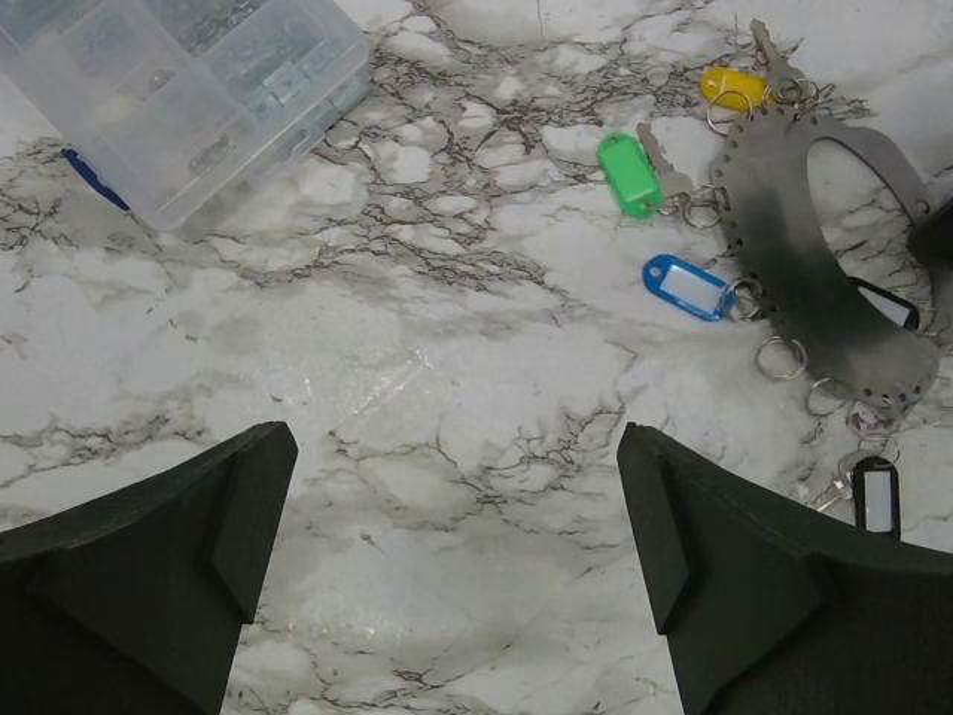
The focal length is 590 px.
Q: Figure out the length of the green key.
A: Around 48 mm long.
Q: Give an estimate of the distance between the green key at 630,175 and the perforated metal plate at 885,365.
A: roughly 166 mm
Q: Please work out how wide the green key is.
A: Best guess: 24 mm.
